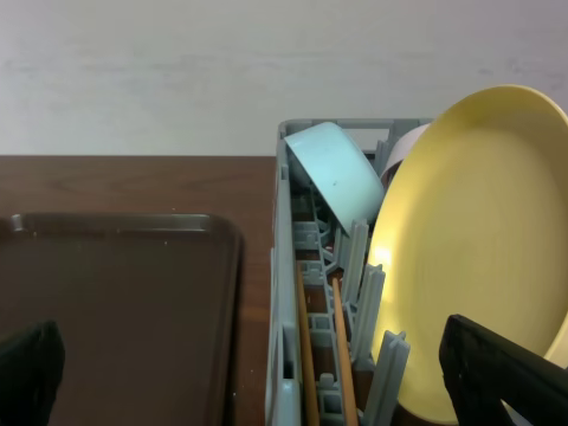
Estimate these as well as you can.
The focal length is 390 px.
The gripper must shift which way to line up with the light blue bowl at 330,155, left or right?
Answer:
right
Robot, is the yellow plate at 492,243 under 40cm from your finger tips? (Y/N)
Answer:
Y
What's the horizontal offset of the chopstick at 346,368 from the tool tip in this view? (Unit: cm) Round it.
Answer:
right 7cm
Estimate the vertical offset, in the tool frame, from the end-effector axis to the chopstick at 346,368. (Unit: cm) Round it.
Answer:
down 13cm
Question for the scene: gripper goes 20cm ahead in its facing direction — is the chopstick at 346,368 still beyond it? (Y/N)
Answer:
N
distance camera the light blue bowl at 330,155
(Unit: cm) Round it.
Answer:
33cm
